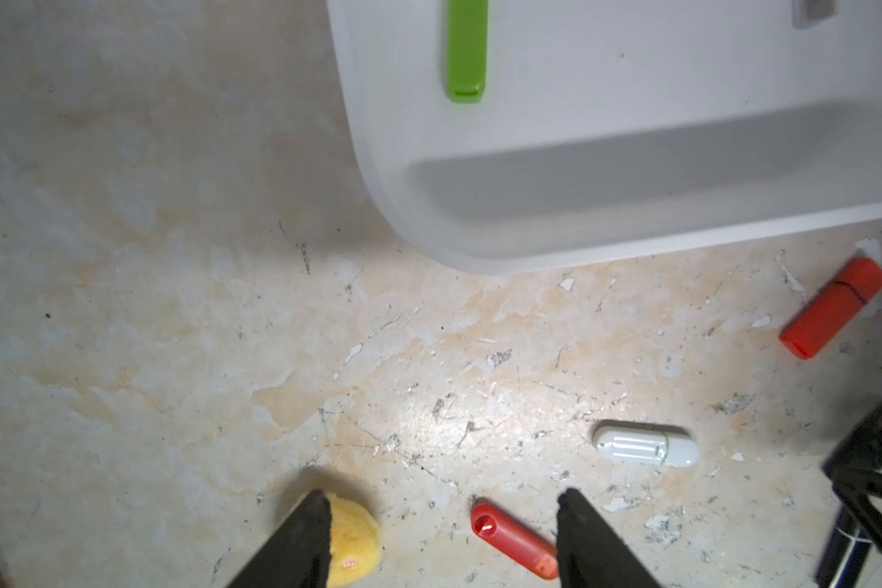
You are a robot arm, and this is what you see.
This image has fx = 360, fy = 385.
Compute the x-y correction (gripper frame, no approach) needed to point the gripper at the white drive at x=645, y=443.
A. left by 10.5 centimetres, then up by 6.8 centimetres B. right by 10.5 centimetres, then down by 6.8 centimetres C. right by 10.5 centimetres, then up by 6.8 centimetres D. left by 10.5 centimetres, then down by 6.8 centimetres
B
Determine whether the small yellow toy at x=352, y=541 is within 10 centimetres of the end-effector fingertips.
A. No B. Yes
A
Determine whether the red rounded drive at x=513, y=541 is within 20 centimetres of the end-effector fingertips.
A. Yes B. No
A
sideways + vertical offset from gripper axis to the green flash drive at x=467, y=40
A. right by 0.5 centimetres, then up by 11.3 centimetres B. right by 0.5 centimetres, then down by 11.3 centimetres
A
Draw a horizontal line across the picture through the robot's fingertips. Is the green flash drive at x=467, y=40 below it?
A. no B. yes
A
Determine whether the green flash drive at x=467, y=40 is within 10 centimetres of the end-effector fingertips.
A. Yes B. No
B
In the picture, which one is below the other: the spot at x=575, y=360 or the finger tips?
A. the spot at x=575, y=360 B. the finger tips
B
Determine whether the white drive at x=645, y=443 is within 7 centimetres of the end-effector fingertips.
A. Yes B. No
B
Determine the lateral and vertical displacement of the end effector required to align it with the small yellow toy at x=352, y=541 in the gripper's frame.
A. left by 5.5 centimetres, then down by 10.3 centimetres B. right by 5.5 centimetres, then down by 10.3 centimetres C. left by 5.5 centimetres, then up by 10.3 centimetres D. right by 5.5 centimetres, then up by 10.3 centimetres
A
